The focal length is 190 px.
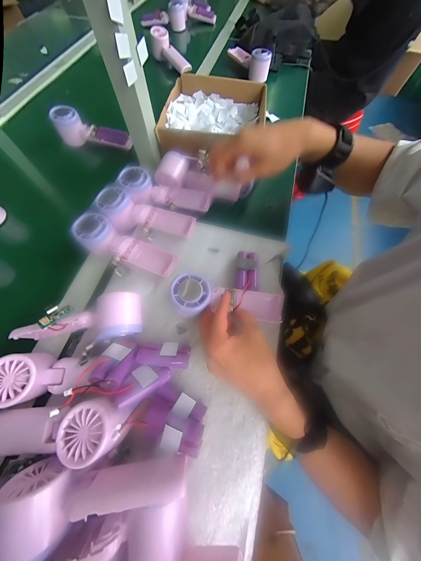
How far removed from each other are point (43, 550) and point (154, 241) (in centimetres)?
33.7

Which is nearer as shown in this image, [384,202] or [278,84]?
[384,202]

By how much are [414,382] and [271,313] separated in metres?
0.155

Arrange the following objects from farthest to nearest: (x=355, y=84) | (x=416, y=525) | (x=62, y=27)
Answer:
1. (x=355, y=84)
2. (x=62, y=27)
3. (x=416, y=525)

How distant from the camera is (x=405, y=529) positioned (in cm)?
18.3

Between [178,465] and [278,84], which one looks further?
[278,84]

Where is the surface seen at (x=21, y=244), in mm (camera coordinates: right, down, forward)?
(-406, -78, 402)

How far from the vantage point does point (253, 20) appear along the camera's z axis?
2.013 feet

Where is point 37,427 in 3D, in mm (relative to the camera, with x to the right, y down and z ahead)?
(-191, 163, 208)

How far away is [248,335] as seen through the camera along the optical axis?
224 millimetres

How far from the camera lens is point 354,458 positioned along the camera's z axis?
0.800 ft

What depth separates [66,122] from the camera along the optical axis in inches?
15.90

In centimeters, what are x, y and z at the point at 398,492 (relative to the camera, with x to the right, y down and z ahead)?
(20.6, 23.2, 20.6)

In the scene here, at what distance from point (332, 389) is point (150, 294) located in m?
0.304

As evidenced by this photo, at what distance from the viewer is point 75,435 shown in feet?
0.615

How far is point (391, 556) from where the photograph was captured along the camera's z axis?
18.9 cm

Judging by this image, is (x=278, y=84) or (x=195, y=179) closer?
(x=195, y=179)

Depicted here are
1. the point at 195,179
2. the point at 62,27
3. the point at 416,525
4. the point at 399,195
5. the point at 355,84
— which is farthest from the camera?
the point at 355,84

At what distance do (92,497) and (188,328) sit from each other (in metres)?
0.184

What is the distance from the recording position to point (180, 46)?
0.711m

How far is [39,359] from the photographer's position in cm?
23.8

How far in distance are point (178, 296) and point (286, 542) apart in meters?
0.673

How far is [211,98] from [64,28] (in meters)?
0.560
